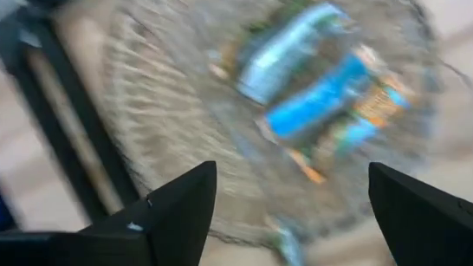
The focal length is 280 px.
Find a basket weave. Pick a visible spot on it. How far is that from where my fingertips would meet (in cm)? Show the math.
Where the fingertips would meet: pixel (292, 173), depth ≈ 11.0 cm
Basket weave: pixel (178, 127), depth ≈ 33.6 cm
Forward = object depth - fingertip depth = 33.6 - 11.0 = 22.6 cm
Right of the fingertips ≈ -11.5 cm
Down from the fingertips ≈ -1.6 cm
Distance = sqrt(forward^2 + right^2 + down^2) = sqrt(22.6^2 + (-11.5)^2 + (-1.6)^2) = 25.4 cm
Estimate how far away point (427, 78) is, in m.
0.289
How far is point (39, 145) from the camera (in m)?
0.364
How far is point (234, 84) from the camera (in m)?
0.313
